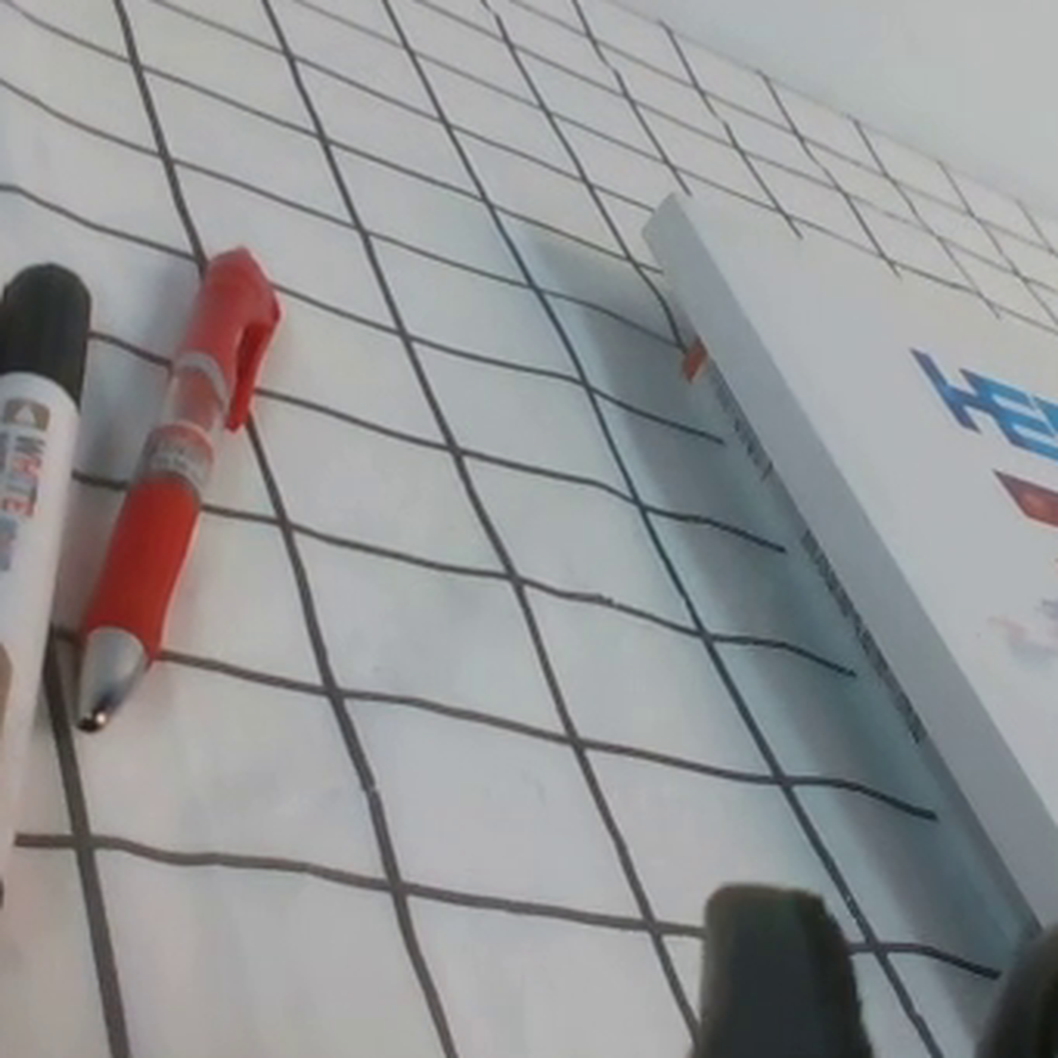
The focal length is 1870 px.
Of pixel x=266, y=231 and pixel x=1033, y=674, pixel x=266, y=231 is lower.
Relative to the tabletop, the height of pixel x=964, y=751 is 0.8 inches.
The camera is 6.6 inches above the tabletop.
